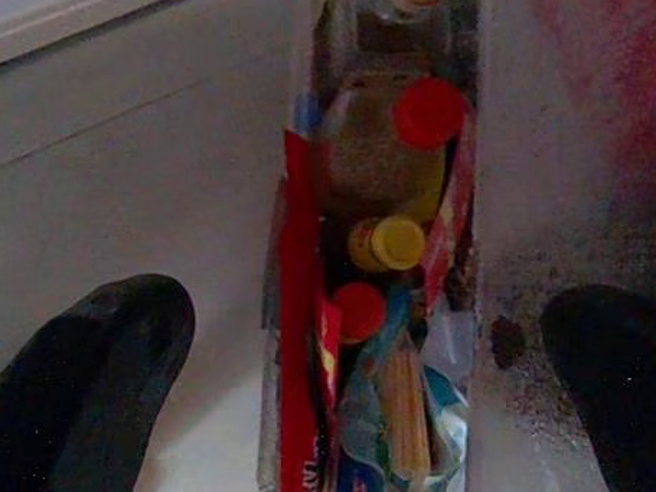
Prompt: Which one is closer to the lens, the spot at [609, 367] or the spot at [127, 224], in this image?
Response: The spot at [609, 367] is nearer.

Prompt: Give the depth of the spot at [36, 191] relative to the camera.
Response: Looks like 55.9 cm.

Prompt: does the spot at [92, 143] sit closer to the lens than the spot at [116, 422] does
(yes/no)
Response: no

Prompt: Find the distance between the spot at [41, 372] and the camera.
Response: Roughly 6.6 cm from the viewpoint.

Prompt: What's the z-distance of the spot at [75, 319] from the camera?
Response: 7.5 cm from the camera.

